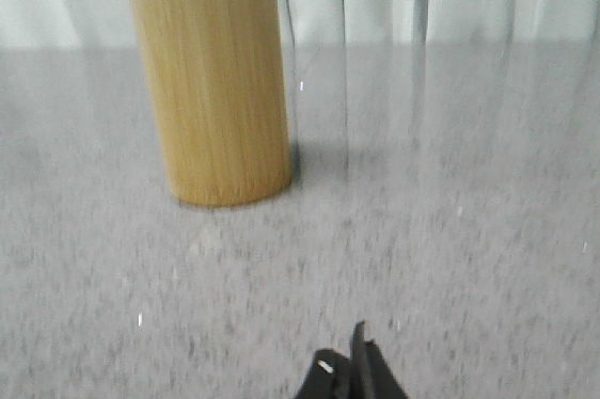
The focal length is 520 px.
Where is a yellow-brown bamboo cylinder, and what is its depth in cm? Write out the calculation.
Position in the image: (211, 58)
Endpoints: (153, 105), (283, 93)
Apparent size = sqrt((283 - 153)**2 + (105 - 93)**2) = 131 px
Physical size ~ 7.4 cm
Distance = focal length * physical size / apparent size = 520 * 7.4 / 131 = 29.4 cm
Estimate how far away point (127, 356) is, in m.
0.21
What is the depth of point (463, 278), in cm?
25.2
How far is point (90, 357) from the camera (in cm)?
21.6
